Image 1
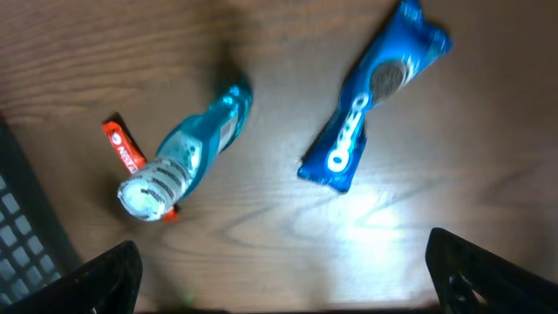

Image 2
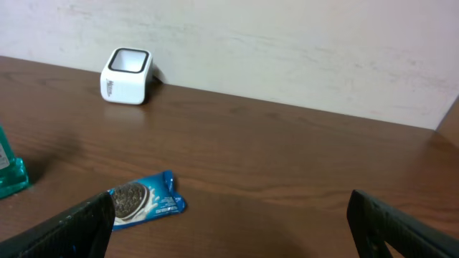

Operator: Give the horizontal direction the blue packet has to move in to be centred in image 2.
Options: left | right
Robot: right
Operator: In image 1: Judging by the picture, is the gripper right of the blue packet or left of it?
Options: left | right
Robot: left
